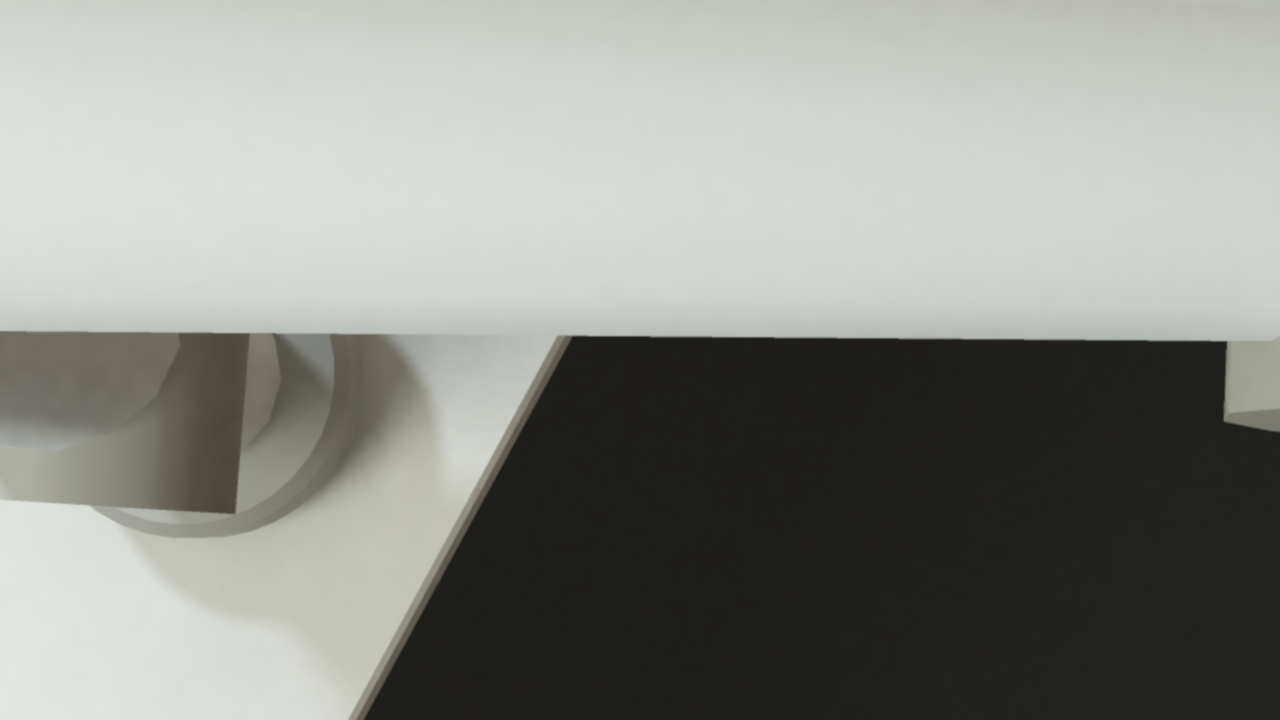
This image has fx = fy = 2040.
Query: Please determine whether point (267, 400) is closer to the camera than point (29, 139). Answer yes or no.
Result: No
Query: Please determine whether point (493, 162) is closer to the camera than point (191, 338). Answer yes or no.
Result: Yes
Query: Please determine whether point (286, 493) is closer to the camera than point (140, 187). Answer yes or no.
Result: No
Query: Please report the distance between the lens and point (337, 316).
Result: 21.8 cm
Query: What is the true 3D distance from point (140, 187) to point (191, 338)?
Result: 28.1 cm
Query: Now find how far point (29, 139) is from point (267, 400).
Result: 38.5 cm
